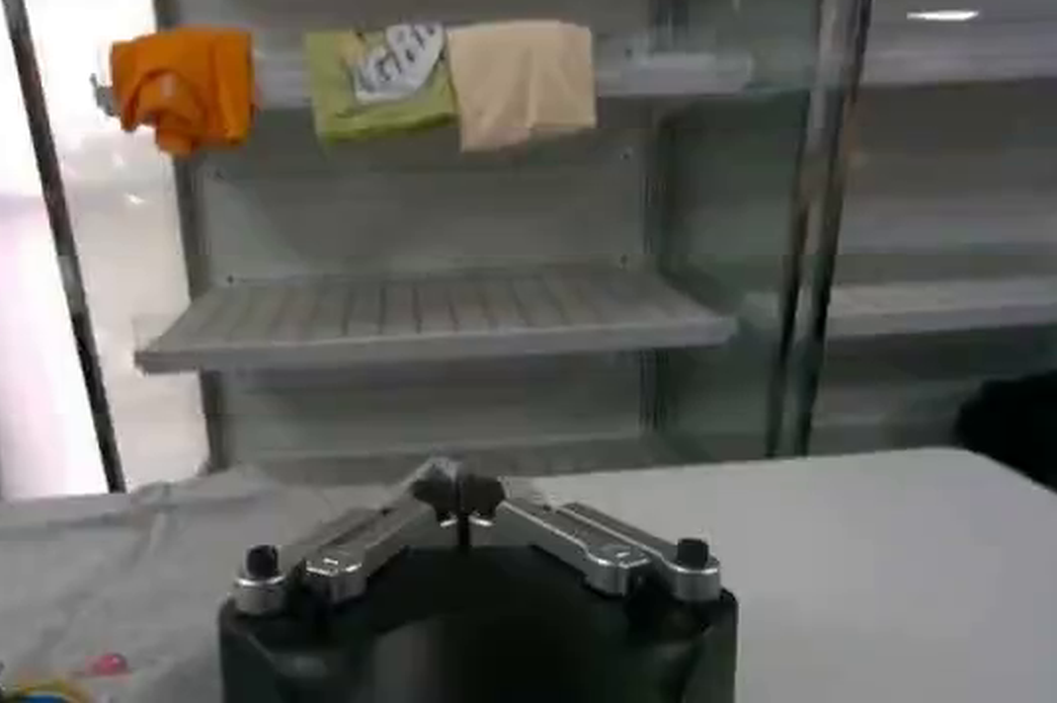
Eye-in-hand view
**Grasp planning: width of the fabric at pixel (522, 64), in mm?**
188 millimetres wide.

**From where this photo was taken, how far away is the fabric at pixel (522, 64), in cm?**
That's 87.4 centimetres.

